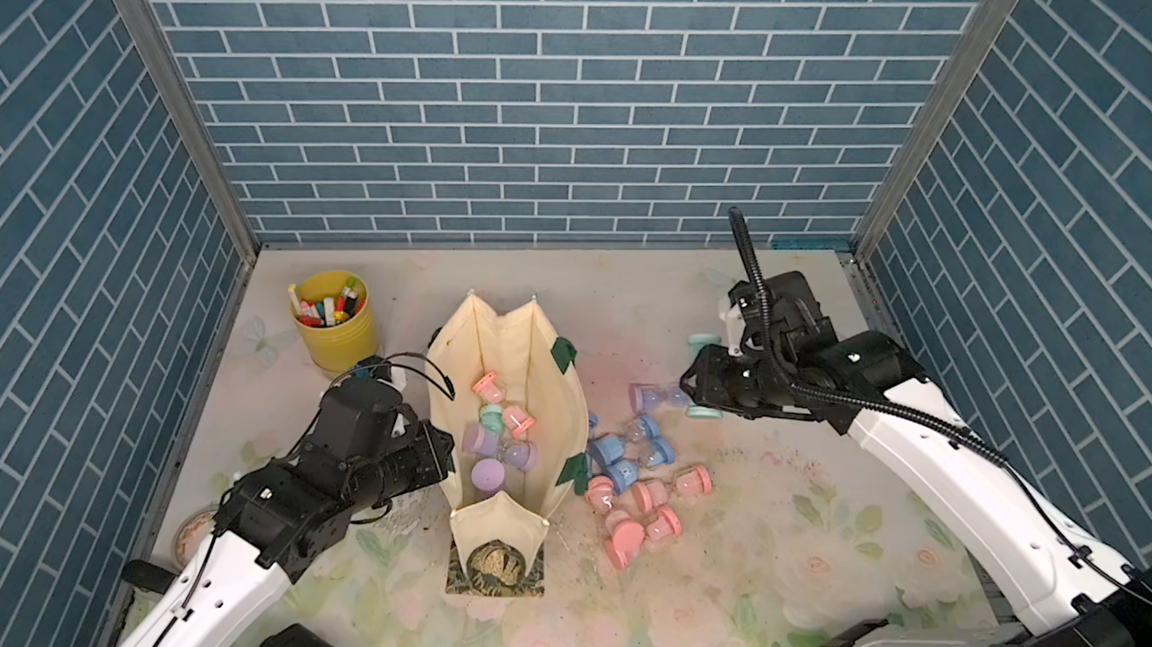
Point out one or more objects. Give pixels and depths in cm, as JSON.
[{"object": "purple hourglass", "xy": [520, 453], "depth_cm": 91.4}, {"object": "cream canvas tote bag", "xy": [511, 401], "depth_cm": 100.3}, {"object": "pink hourglass", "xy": [518, 422], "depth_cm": 93.6}, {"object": "purple hourglass standing upright", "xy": [488, 474], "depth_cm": 83.1}, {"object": "pink hourglass", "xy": [698, 478], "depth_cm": 90.2}]
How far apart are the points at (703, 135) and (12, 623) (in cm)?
112.4
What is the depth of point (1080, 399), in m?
0.781
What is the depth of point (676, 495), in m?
0.910
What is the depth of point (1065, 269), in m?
0.804
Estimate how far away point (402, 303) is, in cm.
114.5
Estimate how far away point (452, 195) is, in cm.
118.1
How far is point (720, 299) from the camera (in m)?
1.160
